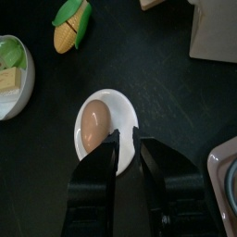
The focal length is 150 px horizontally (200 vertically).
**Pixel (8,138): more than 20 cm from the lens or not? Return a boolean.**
True

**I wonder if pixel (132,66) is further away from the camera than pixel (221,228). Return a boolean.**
True

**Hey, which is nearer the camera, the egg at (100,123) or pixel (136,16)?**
The egg at (100,123).

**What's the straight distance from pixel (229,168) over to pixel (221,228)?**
7.0 cm.

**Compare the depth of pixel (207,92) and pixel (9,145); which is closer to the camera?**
Pixel (207,92).

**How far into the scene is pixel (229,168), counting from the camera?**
14.3 cm.

